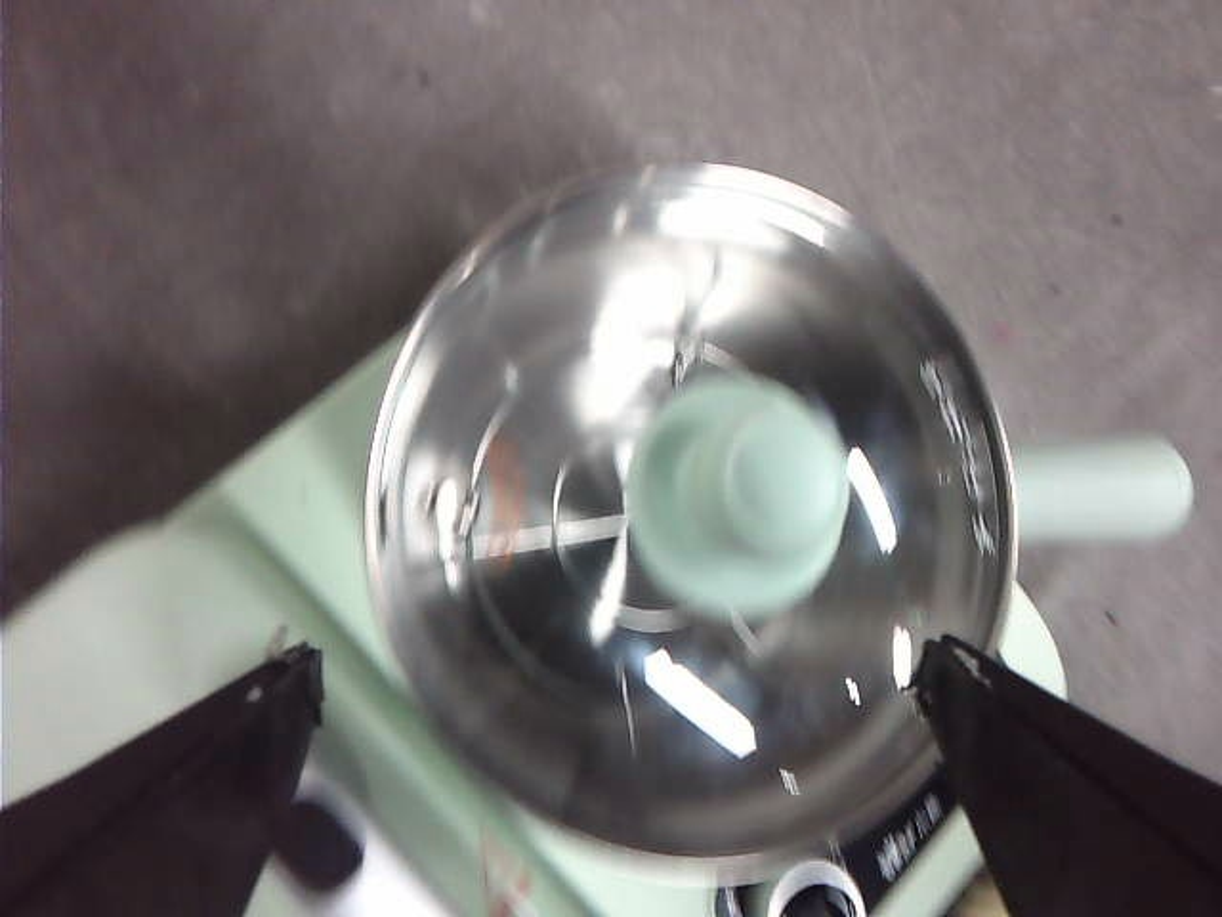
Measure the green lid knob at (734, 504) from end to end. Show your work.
True span ≈ 5.0 cm
Edges: (708, 611), (765, 381)
Span in the image = √((765 - 708)² + (611 - 381)²) = 237 px
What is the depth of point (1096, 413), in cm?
39.9
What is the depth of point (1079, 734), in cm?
8.9
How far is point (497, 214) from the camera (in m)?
0.350
